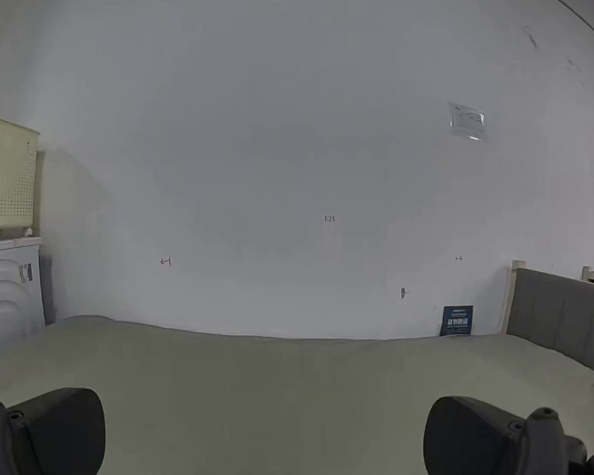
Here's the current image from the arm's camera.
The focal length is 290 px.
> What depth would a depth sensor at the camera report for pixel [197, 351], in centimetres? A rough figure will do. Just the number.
85
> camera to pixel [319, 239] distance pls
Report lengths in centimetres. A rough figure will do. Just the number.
111
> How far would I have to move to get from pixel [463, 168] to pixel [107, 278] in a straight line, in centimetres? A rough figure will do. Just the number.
165
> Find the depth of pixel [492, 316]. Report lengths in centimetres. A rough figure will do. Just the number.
120
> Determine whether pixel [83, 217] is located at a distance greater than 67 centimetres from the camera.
yes
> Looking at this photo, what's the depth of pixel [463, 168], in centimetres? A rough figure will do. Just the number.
116
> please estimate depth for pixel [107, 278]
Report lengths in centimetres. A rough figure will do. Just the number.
105
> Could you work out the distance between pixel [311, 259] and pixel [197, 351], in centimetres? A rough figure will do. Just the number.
54
